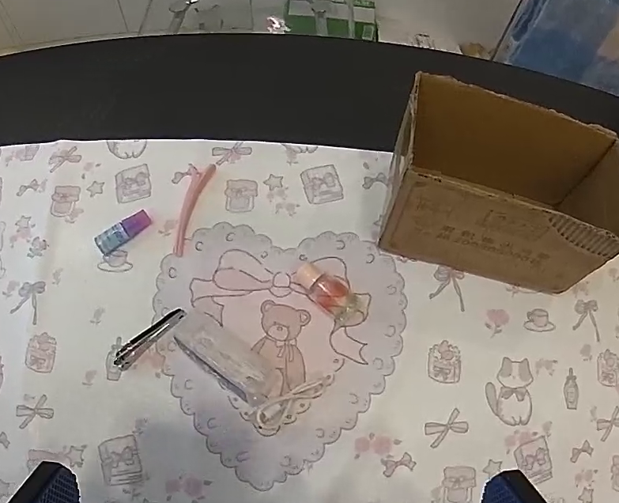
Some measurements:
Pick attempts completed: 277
Which one is farther, camera-wise: the spot at 177,106 or the small bottle @ 330,291?
the spot at 177,106
Check if the spot at 236,119 is closer to camera than the white printed mat @ 24,274.
no
What's the distance to the purple tube @ 121,232 from the camera position?
17.2 inches
What depth does the camera see the clip @ 151,338 at?
16.4 inches
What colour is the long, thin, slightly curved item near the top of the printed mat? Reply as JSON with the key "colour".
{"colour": "pink"}
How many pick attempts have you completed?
277 pick attempts
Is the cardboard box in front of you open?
Yes, the cardboard box is open.
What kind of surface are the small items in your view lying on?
They are lying on a white cloth or mat printed with bows, bears and other cute drawings.
